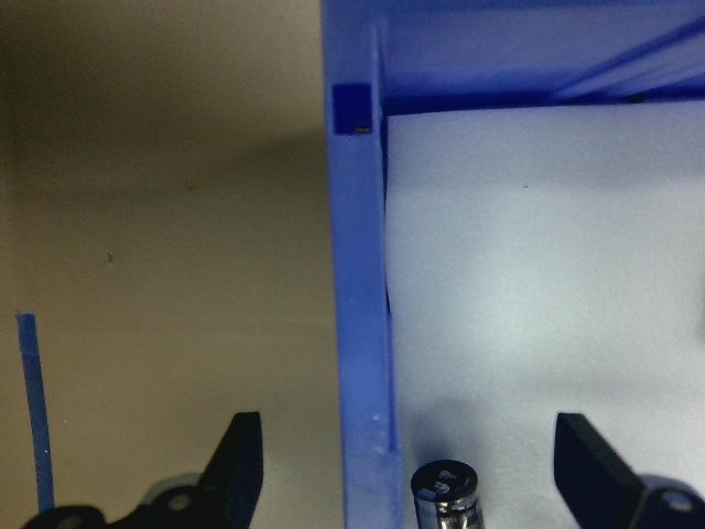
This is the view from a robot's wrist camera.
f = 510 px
Q1. Give the 3D distance separating the blue wall at (358, 330) and the spot at (663, 114). Give it in m. Answer in JSON.
A1. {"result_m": 0.179}

Q2. Relative to the camera, is the blue wall at (358, 330) nearer than the battery at (447, 489)? Answer in JSON.
A2. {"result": true}

Q3. In this picture, how far from the camera is the spot at (532, 155) in m? Answer in JSON.
A3. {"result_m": 0.222}

